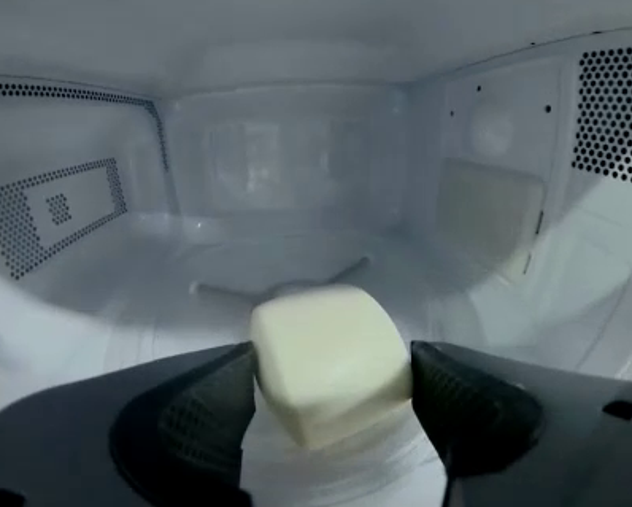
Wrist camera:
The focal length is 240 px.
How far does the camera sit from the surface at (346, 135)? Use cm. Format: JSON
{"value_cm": 26.2}
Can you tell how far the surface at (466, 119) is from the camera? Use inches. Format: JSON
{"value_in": 6.1}
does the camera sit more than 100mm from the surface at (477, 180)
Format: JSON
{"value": true}
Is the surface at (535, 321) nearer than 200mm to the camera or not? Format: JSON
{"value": true}
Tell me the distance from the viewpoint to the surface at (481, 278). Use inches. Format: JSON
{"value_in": 6.4}
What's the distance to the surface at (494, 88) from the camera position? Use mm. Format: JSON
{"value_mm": 116}
